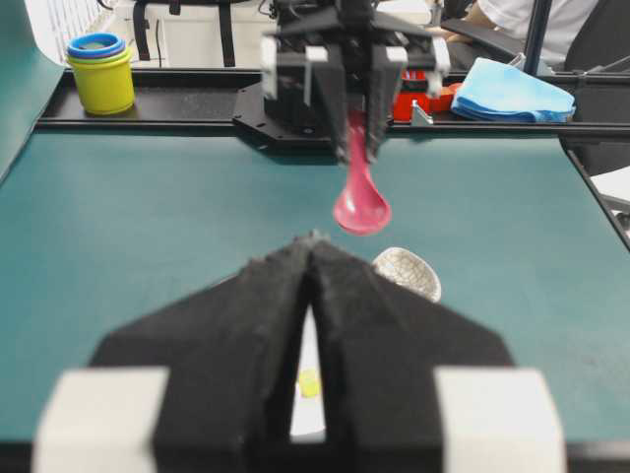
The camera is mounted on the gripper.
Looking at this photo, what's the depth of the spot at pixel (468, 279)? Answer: That's 22.5 in.
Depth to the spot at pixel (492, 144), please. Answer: Maybe 31.2 in.
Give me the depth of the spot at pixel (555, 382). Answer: Around 18.5 in.
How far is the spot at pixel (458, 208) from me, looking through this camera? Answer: Close to 26.4 in.
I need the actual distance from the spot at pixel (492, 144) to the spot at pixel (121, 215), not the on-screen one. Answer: I'd say 18.1 in.
